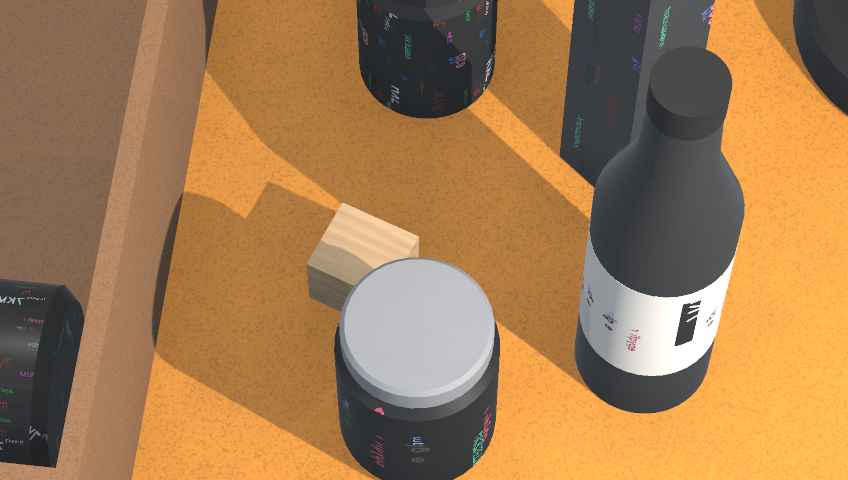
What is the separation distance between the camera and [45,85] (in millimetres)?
1174

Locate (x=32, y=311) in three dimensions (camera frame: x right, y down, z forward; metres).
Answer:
(-0.160, 0.029, 1.028)

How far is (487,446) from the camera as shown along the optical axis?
1084 mm

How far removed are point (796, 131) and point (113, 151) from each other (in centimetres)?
31.7

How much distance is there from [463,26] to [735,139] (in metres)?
0.150

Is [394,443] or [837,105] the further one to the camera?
[837,105]

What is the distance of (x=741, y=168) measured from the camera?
1157 mm

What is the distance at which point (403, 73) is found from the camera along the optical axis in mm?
1130

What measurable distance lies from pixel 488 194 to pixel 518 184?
15 mm

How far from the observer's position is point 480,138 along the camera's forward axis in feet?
3.819

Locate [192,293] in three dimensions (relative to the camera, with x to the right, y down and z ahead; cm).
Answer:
(-10.4, 2.4, 112.7)

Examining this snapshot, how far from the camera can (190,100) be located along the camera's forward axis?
114.4 centimetres

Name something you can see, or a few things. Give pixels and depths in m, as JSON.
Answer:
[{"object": "bottle", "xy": [661, 243], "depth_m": 0.968}]

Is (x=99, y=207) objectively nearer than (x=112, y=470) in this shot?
No

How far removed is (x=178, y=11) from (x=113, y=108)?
0.099 m

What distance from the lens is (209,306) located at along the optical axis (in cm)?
112.4

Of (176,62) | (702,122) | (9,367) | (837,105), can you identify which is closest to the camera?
(702,122)

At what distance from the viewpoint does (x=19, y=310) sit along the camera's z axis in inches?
40.46
